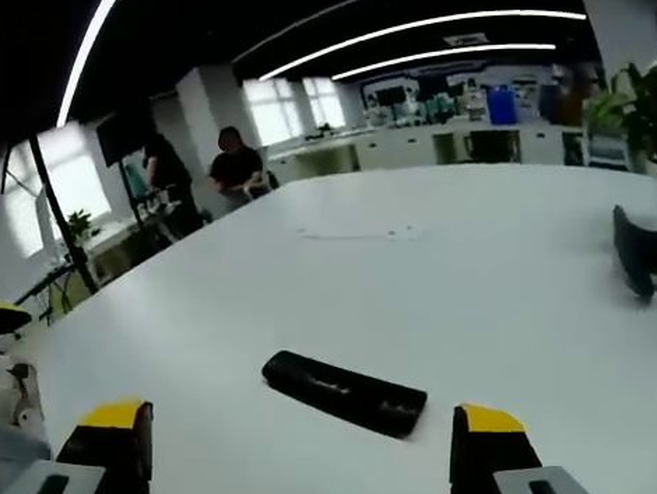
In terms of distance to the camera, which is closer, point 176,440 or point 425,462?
point 425,462

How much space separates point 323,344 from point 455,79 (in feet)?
17.521

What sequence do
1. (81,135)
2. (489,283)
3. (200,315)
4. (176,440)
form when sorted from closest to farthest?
1. (176,440)
2. (489,283)
3. (200,315)
4. (81,135)

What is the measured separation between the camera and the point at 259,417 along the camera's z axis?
0.218m

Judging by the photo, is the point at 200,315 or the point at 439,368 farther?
the point at 200,315

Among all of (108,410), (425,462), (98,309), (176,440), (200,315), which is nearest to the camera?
(108,410)

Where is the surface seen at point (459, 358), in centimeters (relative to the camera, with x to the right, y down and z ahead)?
(11.8, 9.6, 23.0)

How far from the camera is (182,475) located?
0.536ft

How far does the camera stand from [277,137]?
450.7cm

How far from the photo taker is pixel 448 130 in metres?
2.269

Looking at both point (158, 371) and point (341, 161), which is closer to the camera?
point (158, 371)

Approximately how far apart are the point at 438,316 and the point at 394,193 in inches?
19.70

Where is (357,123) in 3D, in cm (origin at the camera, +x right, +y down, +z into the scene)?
(58.4, -235.8, 530.7)

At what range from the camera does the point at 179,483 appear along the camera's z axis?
0.155 m

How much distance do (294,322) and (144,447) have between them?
28.0cm

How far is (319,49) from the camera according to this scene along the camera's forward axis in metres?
3.802

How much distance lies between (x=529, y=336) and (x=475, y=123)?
2863mm

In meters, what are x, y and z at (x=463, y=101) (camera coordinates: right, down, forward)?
(2.236, -2.370, 4.034)

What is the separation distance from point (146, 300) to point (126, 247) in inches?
75.12

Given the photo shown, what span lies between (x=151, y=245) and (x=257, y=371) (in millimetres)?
2141

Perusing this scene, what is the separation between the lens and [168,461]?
0.176 m

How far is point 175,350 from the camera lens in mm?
329

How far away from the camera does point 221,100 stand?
334.5 centimetres
